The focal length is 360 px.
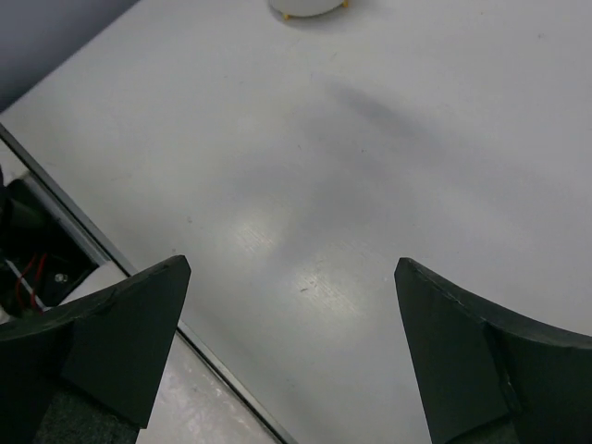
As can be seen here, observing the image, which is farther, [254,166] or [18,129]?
[18,129]

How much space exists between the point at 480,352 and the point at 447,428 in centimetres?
3.3

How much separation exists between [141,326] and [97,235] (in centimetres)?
39.5

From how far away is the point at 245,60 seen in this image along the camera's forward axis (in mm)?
523

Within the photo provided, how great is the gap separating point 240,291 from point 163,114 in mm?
285

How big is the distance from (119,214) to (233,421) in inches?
11.06

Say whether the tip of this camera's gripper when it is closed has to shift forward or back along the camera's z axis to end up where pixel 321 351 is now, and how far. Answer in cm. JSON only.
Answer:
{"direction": "forward", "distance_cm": 20.3}

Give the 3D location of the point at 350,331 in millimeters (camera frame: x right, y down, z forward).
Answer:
(45, 110, 355)

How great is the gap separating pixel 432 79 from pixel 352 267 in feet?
0.876

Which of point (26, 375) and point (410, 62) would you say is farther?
point (410, 62)

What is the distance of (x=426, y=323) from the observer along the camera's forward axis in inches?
4.36

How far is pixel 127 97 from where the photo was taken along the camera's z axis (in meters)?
0.531

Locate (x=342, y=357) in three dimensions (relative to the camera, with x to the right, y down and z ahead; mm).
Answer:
(37, 132, 347)

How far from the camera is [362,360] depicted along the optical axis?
34.4cm

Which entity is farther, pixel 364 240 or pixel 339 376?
pixel 364 240

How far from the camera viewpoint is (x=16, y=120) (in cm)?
55.0

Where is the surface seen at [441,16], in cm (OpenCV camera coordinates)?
(19.1, -28.2, 49.9)

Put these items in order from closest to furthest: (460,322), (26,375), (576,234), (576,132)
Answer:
(26,375) → (460,322) → (576,234) → (576,132)

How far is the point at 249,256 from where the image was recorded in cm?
40.3

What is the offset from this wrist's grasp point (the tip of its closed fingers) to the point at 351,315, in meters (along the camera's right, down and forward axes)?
(0.053, 0.077, 0.212)

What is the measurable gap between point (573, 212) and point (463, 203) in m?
0.106

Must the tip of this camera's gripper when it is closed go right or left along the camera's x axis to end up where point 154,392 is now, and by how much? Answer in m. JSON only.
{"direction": "left", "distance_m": 0.044}

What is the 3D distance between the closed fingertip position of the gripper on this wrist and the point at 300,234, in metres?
0.255

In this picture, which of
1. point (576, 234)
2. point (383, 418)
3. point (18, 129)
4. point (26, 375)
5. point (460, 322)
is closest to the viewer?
point (26, 375)

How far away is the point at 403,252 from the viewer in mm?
377

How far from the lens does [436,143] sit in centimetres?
42.2

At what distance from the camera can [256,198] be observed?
16.95 inches
